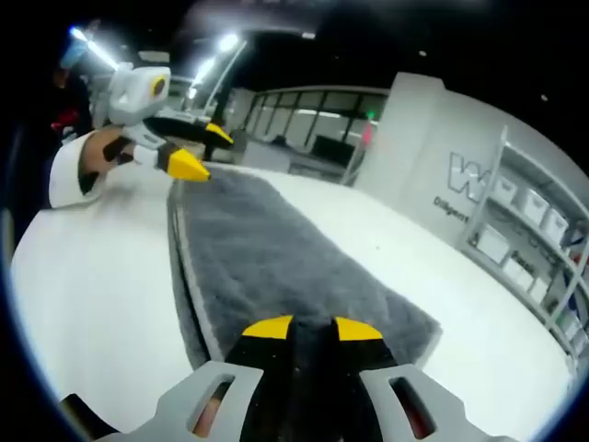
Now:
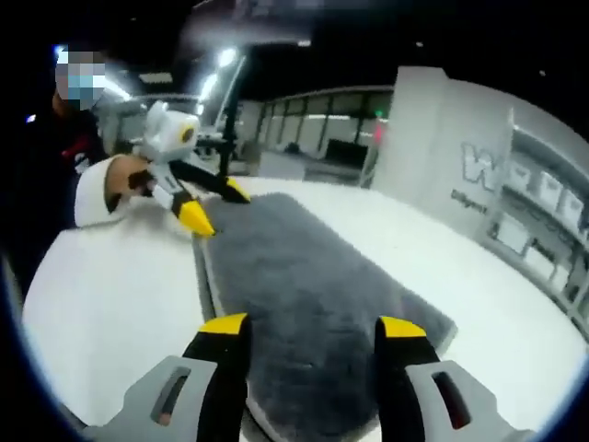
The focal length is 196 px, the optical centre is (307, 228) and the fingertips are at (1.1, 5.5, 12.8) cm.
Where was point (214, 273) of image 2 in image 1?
[191, 255]
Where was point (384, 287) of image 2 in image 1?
[365, 288]
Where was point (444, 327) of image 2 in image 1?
[431, 327]
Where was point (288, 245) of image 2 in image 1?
[265, 234]
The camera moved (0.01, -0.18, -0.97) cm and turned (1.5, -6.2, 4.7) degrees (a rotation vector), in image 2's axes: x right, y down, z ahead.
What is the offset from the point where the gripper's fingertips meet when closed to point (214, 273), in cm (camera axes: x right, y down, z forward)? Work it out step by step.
Match in image 1: (191, 255)
Lens distortion: too large to triangulate
Depth by eye ≈ 14.5 cm
Right of the camera ≈ -7.6 cm
Down from the camera ≈ 3.7 cm
Offset = (right, down, depth) − fingertips = (-7.6, 3.7, 14.5) − (1.1, 5.5, 12.8) = (-8.7, -1.8, 1.7) cm
Would closing now pinch that exact spot? no
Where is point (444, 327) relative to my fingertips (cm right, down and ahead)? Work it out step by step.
Match in image 1: (431, 327)
Lens distortion: too large to triangulate
Depth by eye ≈ 11.3 cm
Right of the camera ≈ 11.0 cm
Down from the camera ≈ 7.9 cm
Offset = (right, down, depth) − fingertips = (11.0, 7.9, 11.3) − (1.1, 5.5, 12.8) = (9.9, 2.4, -1.5) cm
Would closing now pinch that exact spot? no
